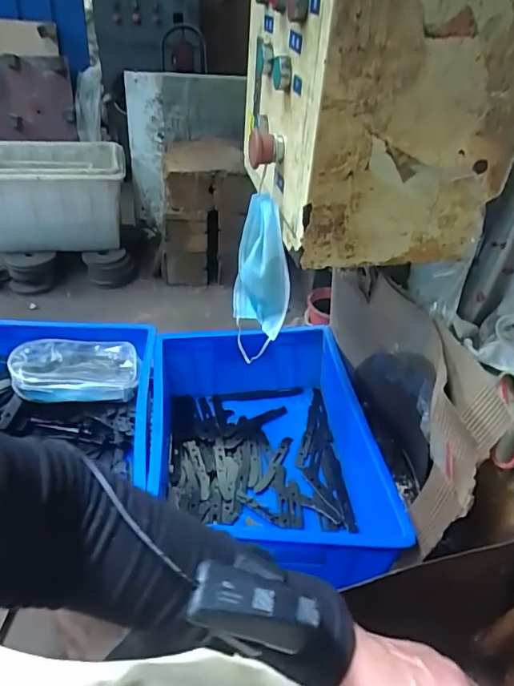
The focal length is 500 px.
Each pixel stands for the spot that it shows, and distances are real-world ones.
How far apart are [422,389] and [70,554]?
0.457m

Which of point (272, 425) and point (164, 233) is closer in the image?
point (272, 425)

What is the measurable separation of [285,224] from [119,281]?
187.1 cm

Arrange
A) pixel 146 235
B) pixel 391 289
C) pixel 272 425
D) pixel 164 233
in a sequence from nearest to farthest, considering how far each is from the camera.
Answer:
pixel 391 289 < pixel 272 425 < pixel 164 233 < pixel 146 235

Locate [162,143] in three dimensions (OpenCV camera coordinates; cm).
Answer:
(-42.4, -89.8, 225.1)

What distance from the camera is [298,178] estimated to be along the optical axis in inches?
19.16

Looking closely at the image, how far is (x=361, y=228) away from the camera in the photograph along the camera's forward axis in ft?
1.589

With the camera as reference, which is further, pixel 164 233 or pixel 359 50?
pixel 164 233

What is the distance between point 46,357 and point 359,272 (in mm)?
518

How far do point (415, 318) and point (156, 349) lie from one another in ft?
1.432

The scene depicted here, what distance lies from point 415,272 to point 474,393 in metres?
0.225

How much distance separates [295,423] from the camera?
2.821 feet

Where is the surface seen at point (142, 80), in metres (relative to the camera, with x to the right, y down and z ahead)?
(-0.504, -1.151, 2.190)

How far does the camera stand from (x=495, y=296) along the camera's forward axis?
2.051 feet

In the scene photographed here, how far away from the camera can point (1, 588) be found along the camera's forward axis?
0.281 m

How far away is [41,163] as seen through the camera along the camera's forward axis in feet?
6.998

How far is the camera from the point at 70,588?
29.5cm

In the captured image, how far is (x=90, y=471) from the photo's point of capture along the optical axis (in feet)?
1.022

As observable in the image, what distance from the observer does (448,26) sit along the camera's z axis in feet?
1.269

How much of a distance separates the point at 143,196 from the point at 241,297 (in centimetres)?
209.3

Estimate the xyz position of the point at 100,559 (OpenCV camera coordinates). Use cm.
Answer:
(-9.2, 12.8, 29.4)

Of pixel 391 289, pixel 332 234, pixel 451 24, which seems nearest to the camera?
pixel 451 24

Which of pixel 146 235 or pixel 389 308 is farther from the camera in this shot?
pixel 146 235
